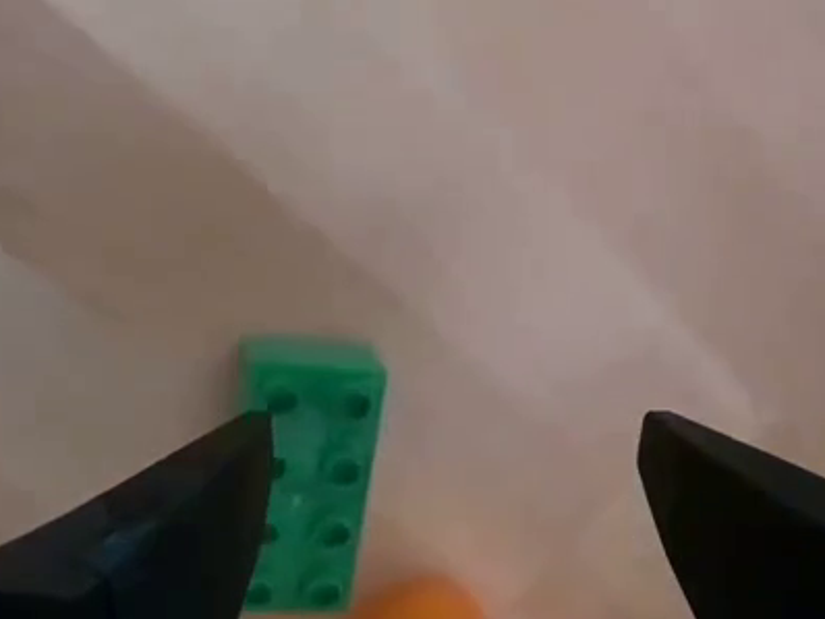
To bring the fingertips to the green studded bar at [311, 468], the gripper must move 3.0 centimetres to the left, 2.6 centimetres down and 3.5 centimetres forward.
